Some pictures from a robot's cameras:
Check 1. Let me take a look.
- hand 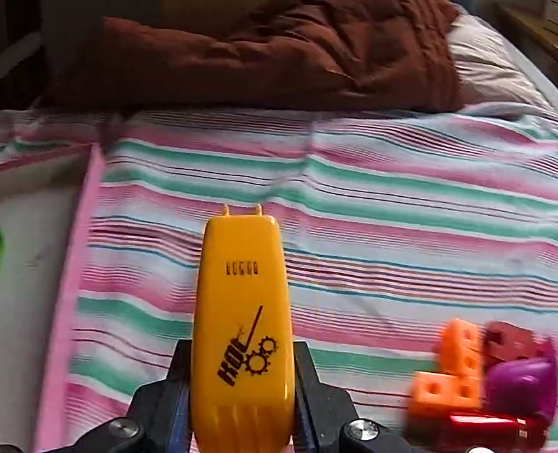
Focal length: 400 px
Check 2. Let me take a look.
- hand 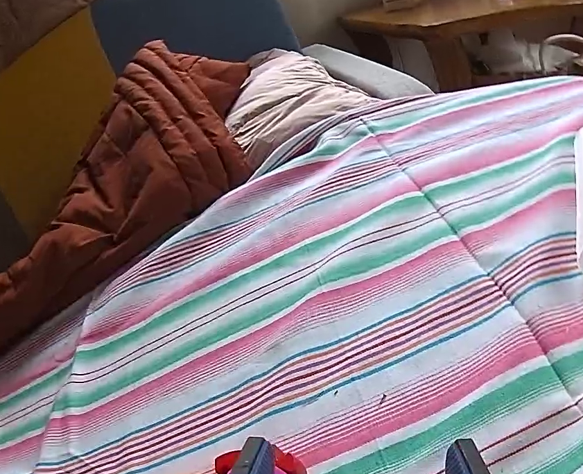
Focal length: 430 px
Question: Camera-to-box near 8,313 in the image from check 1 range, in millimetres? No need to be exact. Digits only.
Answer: 237

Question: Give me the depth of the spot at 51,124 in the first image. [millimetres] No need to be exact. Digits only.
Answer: 429

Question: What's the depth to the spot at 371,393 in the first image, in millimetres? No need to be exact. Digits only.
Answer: 217

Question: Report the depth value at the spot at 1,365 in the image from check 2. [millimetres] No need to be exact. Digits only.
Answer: 404

